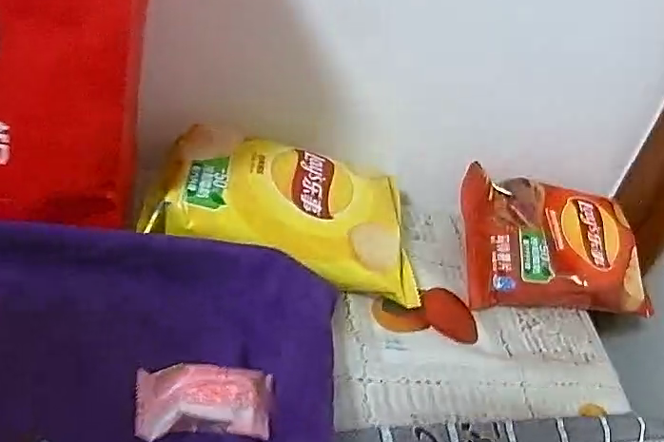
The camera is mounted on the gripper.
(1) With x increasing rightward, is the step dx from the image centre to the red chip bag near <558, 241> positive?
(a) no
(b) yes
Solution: b
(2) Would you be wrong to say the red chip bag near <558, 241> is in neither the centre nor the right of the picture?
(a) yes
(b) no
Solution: a
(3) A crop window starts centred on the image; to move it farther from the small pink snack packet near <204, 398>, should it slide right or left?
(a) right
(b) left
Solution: a
